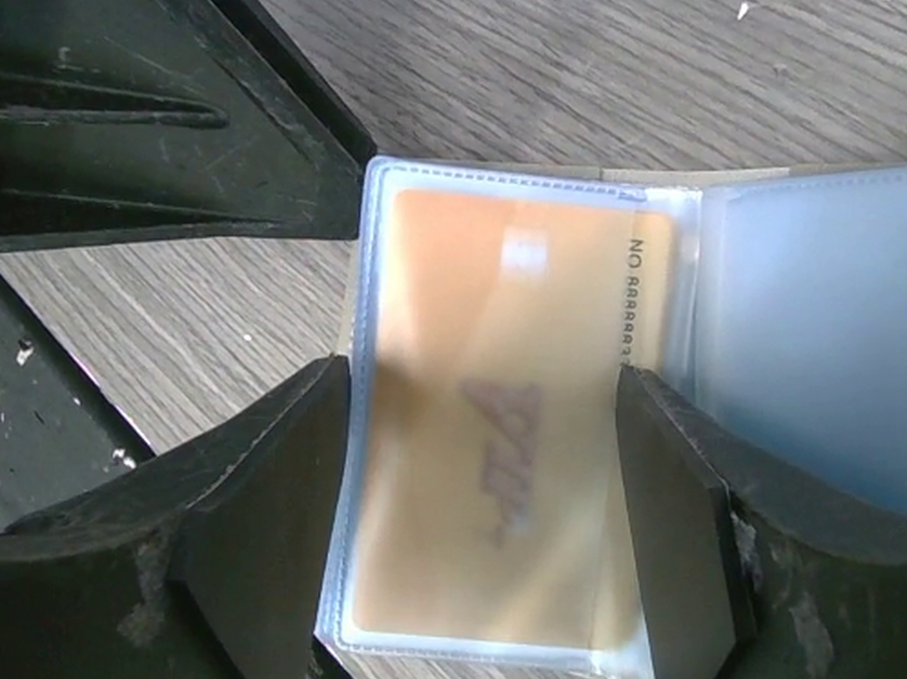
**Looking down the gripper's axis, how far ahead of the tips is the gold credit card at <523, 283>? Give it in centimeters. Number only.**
1.5

